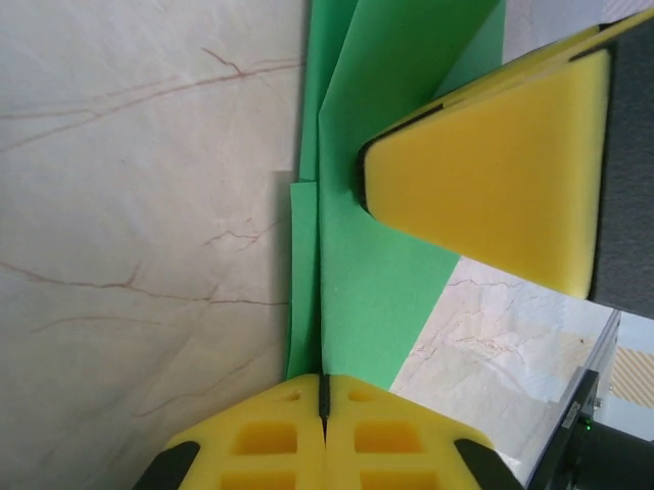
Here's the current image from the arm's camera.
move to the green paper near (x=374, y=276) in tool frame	Right: 1.3 cm, up: 2.1 cm, forward: 1.9 cm.
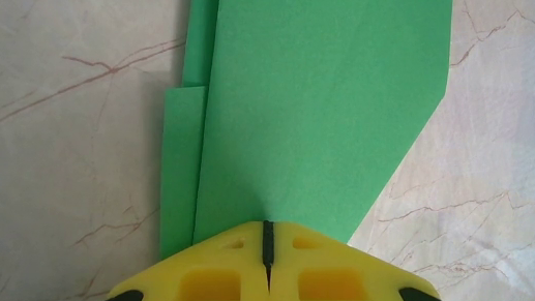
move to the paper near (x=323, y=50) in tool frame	Right: 1.3 cm, up: 3.8 cm, forward: 2.4 cm.
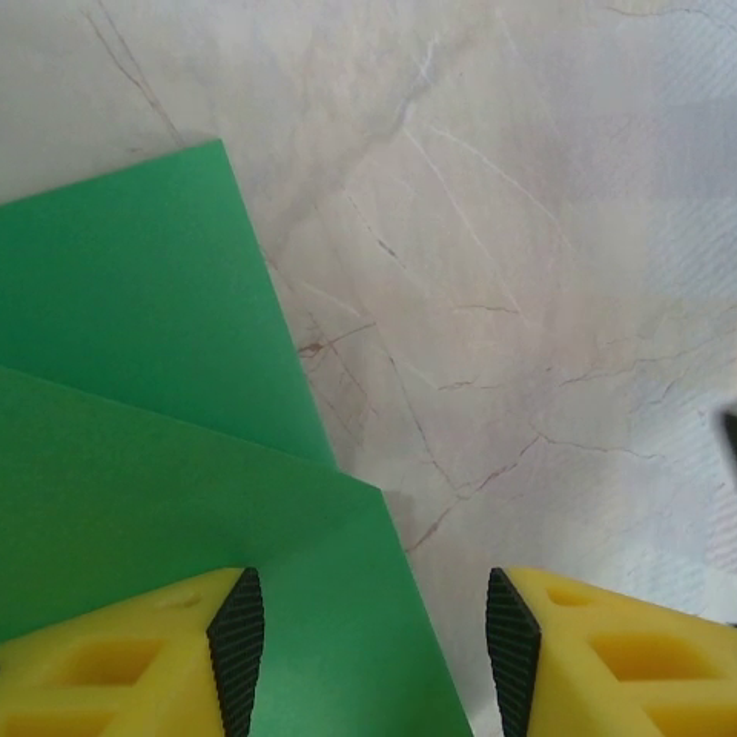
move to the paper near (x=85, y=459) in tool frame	Left: 3.5 cm, up: 3.1 cm, back: 0.7 cm.
